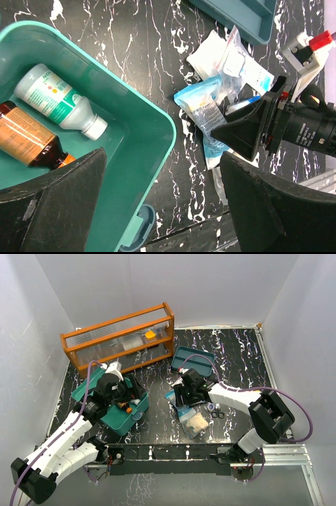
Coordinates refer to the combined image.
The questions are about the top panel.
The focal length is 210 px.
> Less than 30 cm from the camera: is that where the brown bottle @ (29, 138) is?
yes
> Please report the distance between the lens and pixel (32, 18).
24.3 cm, roughly.
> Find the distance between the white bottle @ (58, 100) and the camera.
The white bottle @ (58, 100) sits about 21.7 cm away.
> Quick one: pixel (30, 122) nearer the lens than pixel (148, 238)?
yes
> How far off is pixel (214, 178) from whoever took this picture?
Depth: 39.2 cm.
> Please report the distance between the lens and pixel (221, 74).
Estimated at 33.6 cm.
